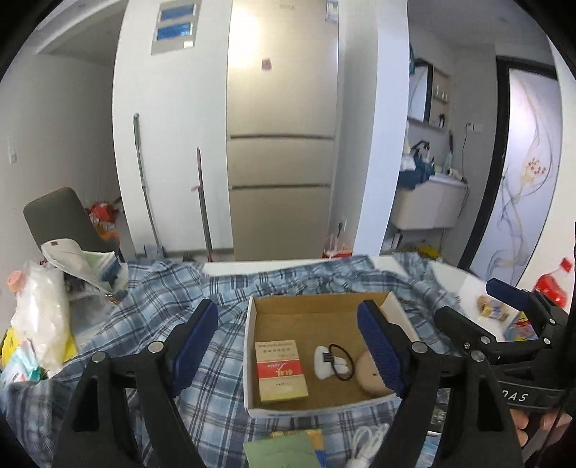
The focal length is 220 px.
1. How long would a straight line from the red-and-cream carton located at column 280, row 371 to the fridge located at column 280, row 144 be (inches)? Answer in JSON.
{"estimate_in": 37.9}
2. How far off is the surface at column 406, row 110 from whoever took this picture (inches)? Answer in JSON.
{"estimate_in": 40.2}
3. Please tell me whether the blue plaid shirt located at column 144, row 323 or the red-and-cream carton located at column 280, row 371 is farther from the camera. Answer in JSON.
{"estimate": "blue plaid shirt"}
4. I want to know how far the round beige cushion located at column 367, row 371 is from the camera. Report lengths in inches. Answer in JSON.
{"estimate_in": 9.8}
